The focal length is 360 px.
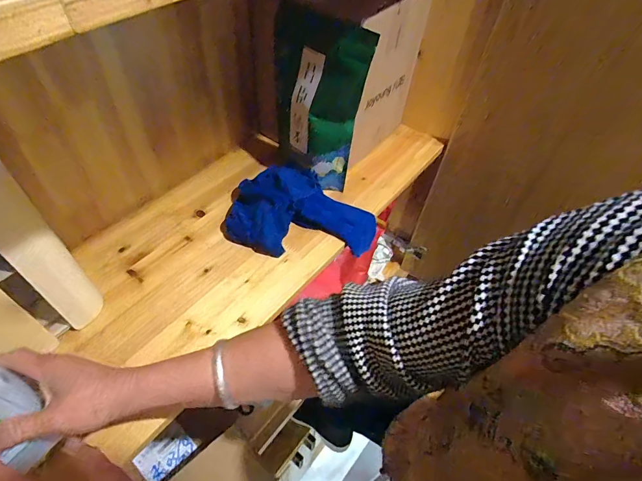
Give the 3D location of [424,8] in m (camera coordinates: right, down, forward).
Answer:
(0.156, -0.357, 0.582)

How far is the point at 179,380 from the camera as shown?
32.2 cm

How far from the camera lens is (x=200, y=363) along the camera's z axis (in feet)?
1.103

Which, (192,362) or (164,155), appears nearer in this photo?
(192,362)

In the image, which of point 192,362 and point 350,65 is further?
point 350,65

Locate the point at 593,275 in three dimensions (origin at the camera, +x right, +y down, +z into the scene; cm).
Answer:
(13.8, 1.8, 20.5)

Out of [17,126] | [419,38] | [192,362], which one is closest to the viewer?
[192,362]

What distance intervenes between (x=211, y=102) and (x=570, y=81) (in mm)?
534

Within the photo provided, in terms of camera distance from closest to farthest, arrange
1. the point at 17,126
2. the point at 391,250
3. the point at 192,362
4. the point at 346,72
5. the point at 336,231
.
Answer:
1. the point at 192,362
2. the point at 17,126
3. the point at 346,72
4. the point at 336,231
5. the point at 391,250

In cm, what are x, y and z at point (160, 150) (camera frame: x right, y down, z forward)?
(-26.1, -14.5, 56.1)

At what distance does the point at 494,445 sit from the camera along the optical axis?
234mm

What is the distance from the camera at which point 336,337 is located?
0.318m

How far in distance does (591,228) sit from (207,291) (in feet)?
1.334

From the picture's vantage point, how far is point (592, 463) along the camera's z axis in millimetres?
184

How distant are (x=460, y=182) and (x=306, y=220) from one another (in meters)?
0.378

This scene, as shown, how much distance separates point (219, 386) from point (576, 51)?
23.30 inches

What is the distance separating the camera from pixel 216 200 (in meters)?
0.598

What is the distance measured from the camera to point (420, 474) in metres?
0.290

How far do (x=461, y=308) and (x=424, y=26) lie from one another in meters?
0.554

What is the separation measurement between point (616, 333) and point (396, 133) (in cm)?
60.3

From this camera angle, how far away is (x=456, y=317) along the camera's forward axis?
261 millimetres

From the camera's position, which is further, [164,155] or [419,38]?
[419,38]

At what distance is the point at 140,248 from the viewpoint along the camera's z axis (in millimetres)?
515
